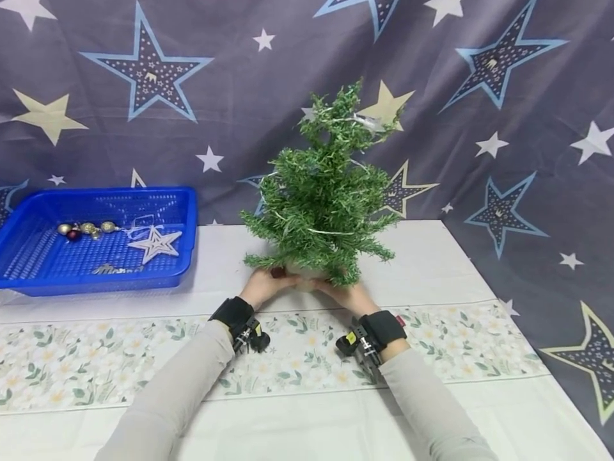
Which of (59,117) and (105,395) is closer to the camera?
(105,395)

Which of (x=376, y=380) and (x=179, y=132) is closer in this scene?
(x=376, y=380)

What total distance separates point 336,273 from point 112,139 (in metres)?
0.52

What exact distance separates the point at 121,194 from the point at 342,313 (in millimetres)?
557

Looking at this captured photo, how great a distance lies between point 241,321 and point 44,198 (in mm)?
528

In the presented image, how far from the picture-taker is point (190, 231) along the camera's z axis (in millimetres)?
594

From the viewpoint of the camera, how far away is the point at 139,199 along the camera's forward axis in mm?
683

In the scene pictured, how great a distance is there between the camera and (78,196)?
0.66m

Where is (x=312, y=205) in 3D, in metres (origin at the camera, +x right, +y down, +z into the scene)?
(0.008, -0.045, 0.502)

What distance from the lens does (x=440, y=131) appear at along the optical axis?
64.5 centimetres

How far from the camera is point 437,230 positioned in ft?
2.71

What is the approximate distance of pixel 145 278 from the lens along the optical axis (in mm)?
611

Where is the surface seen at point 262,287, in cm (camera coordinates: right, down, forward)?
(-8.0, 11.1, 54.9)

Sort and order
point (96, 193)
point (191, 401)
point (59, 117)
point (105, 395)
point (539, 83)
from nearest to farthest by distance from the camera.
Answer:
point (191, 401) < point (105, 395) < point (59, 117) < point (539, 83) < point (96, 193)

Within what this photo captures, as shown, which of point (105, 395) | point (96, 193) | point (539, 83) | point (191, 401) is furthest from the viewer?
point (96, 193)

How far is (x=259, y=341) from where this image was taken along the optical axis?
20.64 inches

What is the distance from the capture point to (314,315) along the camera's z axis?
0.61m

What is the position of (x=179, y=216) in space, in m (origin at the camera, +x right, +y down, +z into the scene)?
(-0.301, -0.036, 0.719)

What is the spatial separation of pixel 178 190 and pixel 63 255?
11.33 inches

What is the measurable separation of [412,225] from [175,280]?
0.60 meters

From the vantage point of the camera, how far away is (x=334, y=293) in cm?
56.8

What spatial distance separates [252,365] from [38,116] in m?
0.60
